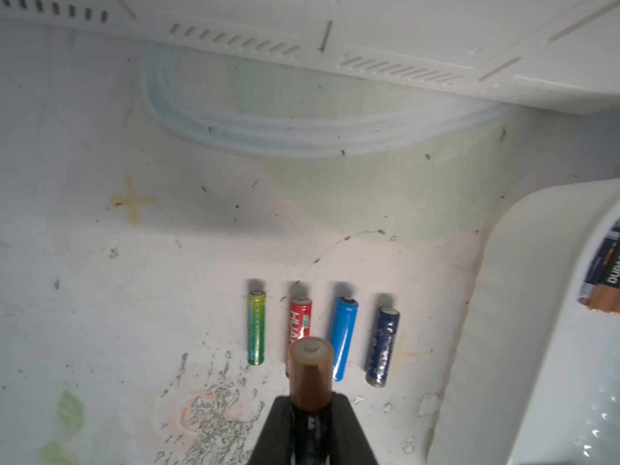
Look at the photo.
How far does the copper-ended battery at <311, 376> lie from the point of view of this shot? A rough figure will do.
3in, roughly.
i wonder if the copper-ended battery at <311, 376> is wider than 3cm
Nope.
